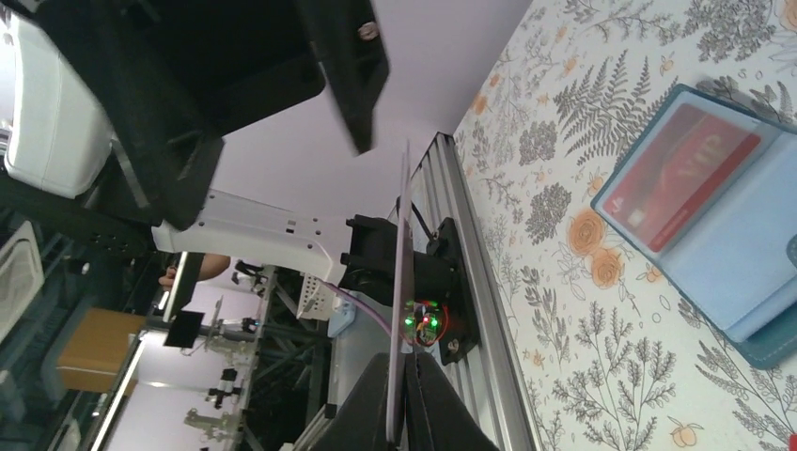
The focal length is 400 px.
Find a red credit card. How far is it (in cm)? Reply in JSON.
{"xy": [698, 149], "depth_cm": 24.8}
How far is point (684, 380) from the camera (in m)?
0.235
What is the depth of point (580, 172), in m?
0.364
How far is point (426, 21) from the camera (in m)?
0.587
